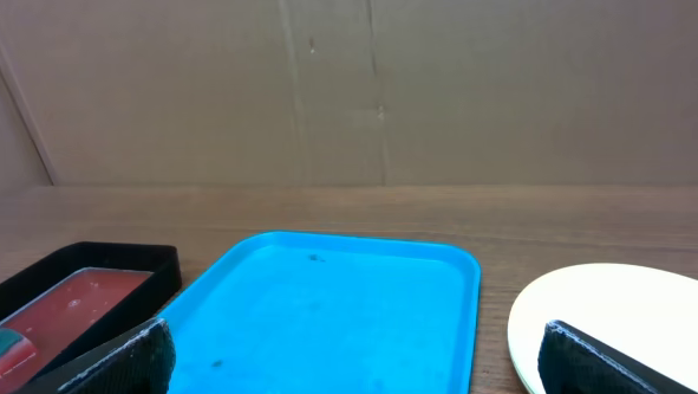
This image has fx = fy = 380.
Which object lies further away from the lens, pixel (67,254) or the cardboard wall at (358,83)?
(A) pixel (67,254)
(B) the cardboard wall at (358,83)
B
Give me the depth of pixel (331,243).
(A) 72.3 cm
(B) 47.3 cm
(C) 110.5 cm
B
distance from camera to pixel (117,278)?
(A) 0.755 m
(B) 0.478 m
B
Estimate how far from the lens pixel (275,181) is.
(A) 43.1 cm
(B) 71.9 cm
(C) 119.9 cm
B
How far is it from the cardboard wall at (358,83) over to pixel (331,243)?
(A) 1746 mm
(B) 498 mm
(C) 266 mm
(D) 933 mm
C
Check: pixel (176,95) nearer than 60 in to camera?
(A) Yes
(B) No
A
